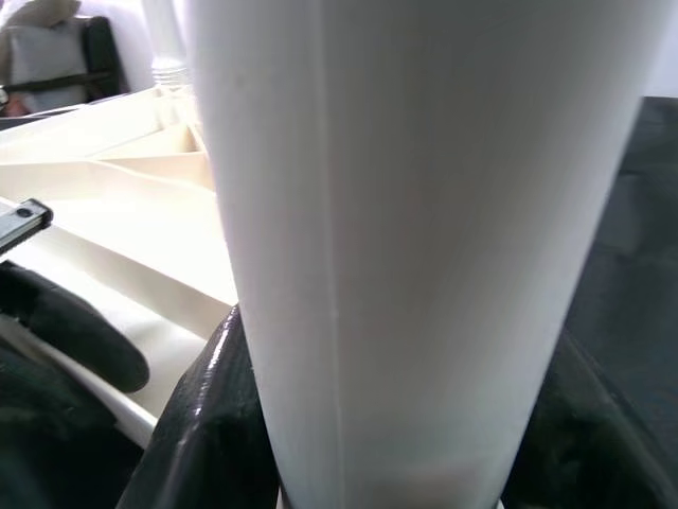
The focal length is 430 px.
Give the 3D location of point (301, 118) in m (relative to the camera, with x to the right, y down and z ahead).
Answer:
(-0.004, -0.015, 0.049)

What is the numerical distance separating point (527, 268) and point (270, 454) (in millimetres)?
43

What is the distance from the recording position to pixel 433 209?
51 mm

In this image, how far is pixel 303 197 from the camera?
5.3 centimetres

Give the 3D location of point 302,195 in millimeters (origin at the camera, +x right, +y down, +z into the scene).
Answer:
(-4, -7, 53)

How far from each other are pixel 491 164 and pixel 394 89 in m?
0.014

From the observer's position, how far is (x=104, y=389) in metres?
0.163

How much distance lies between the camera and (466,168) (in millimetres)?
49

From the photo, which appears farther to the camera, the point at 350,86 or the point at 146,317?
the point at 146,317

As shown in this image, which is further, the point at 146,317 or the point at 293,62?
the point at 146,317

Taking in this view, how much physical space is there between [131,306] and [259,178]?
0.199 meters

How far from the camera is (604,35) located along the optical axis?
0.043 m

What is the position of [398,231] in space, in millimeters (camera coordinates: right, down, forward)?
(7, -2, 52)

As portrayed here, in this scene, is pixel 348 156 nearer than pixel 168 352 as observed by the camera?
Yes

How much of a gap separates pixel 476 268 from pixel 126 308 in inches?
8.38

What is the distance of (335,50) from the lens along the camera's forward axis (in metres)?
0.044

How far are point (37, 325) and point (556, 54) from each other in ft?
0.642

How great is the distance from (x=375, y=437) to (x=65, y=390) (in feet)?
0.517

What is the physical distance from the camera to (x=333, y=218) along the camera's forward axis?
53 mm

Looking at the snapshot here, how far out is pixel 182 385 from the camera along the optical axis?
6.3 cm

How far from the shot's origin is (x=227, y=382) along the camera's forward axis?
6.1 cm
